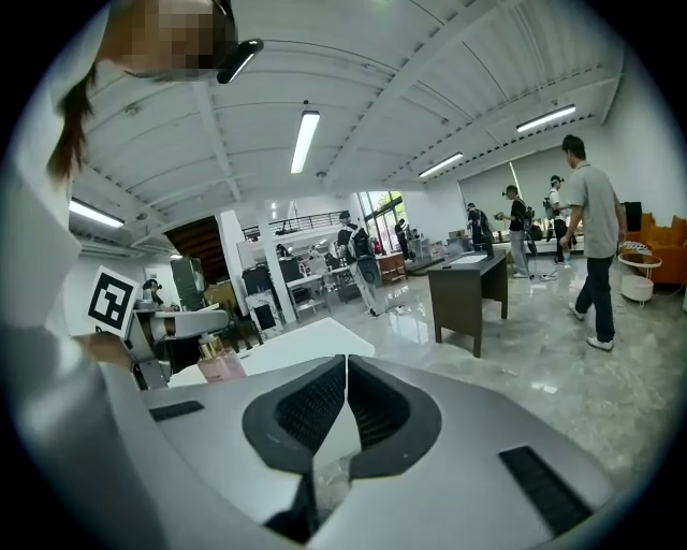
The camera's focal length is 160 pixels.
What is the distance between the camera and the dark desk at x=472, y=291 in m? 1.01
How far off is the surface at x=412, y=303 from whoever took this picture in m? 2.62
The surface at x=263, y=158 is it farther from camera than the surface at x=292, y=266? No
